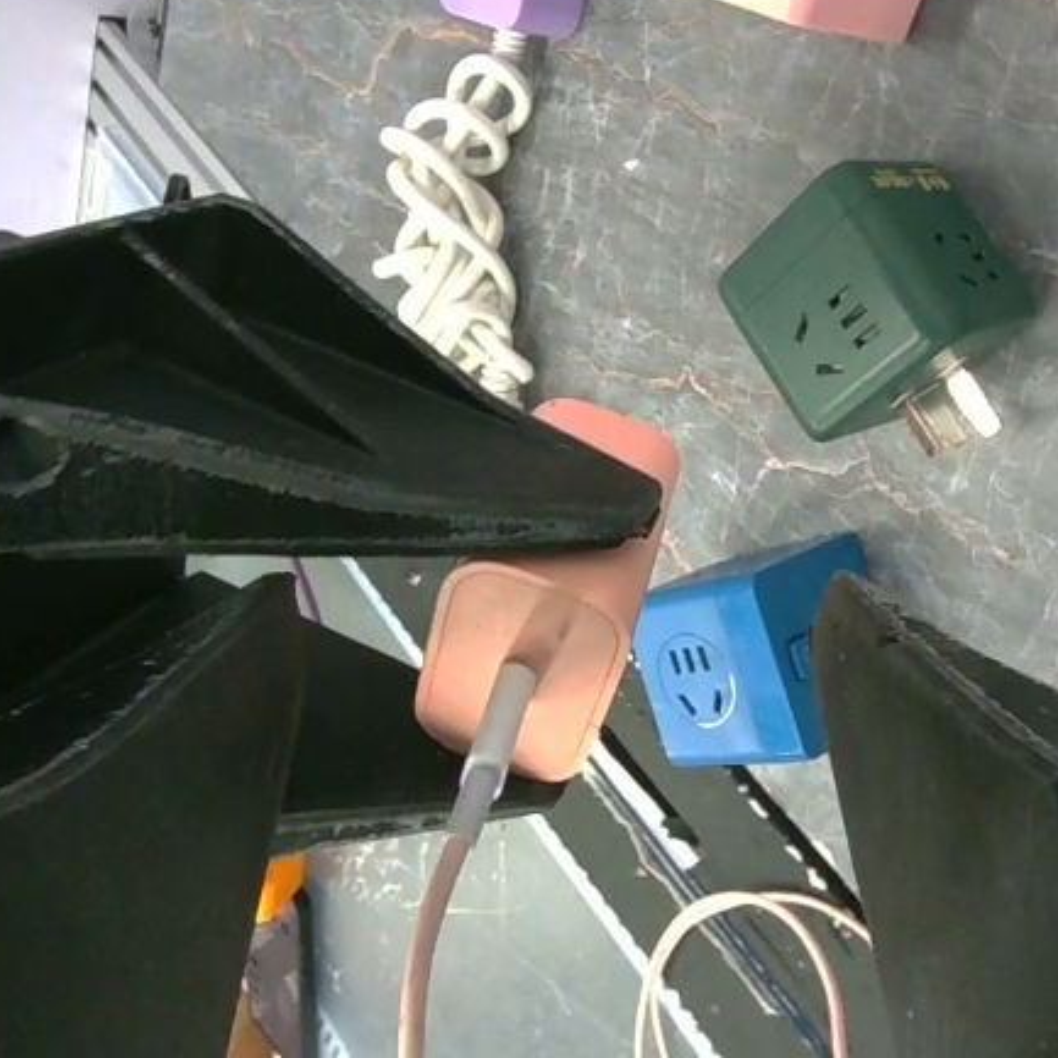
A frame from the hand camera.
I need to know which is nearer the camera, the plug at (x=873, y=294) or the purple power strip at (x=511, y=6). -> Comparing the plug at (x=873, y=294) with the purple power strip at (x=511, y=6), the nearer to the camera is the plug.
How wide does the plug at (x=873, y=294) measure (centimetres)? -> The plug at (x=873, y=294) is roughly 7.0 cm across.
